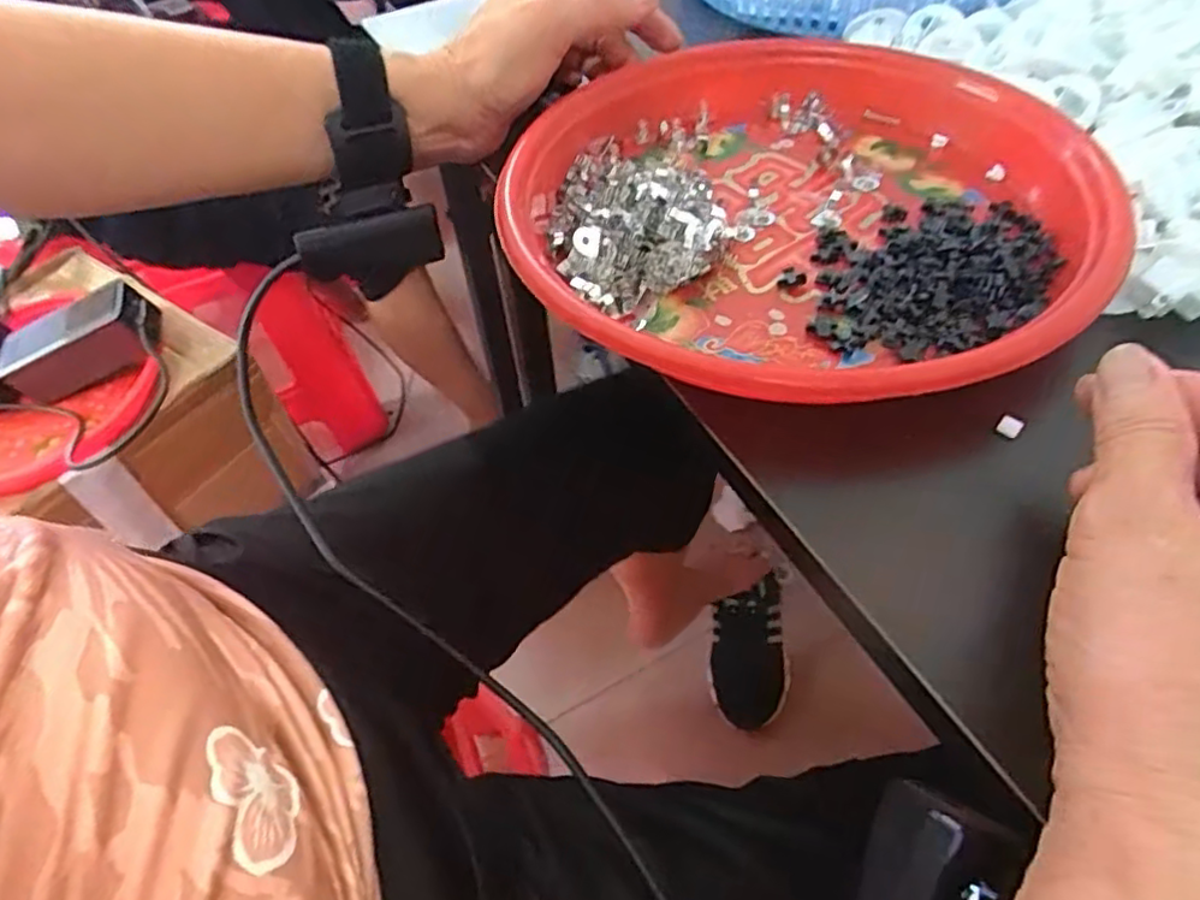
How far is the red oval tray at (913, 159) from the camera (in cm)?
31.3
